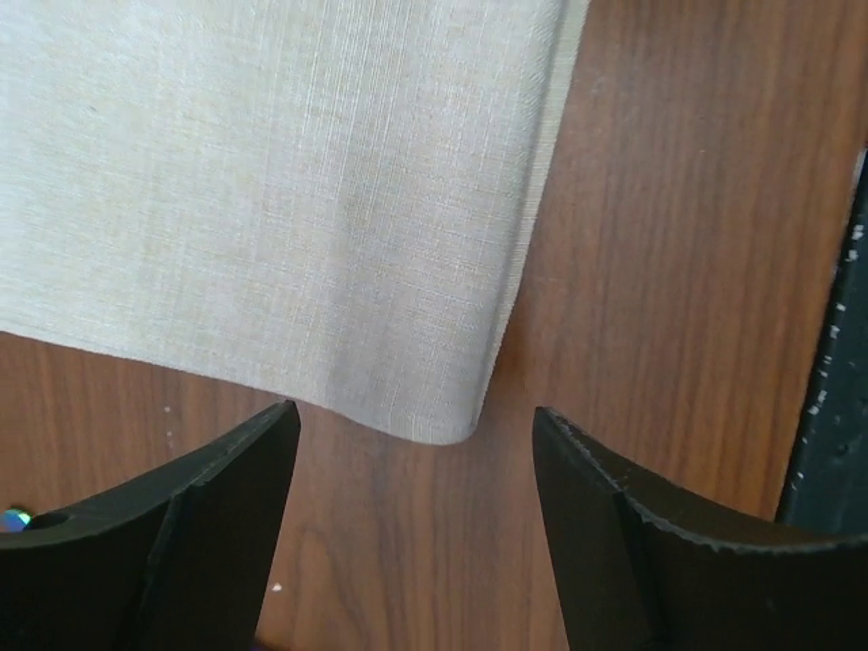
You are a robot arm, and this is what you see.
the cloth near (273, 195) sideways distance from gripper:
left: 4.9 centimetres
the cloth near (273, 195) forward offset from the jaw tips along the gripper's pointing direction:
7.3 centimetres
